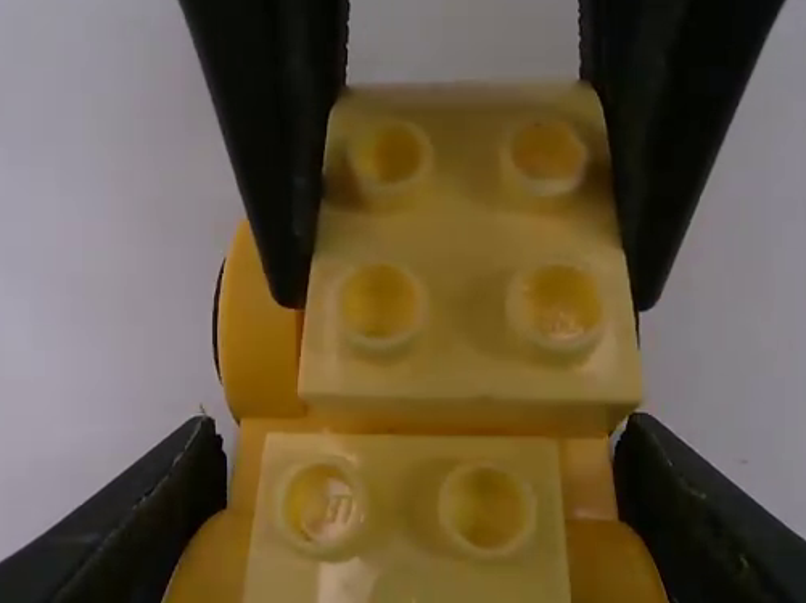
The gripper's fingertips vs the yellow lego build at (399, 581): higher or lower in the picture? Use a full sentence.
In the picture, the gripper's fingertips appear higher than the yellow lego build at (399, 581).
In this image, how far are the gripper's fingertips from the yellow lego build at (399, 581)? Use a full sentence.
From the fingertips, the distance to the yellow lego build at (399, 581) comes to 0.037 meters.
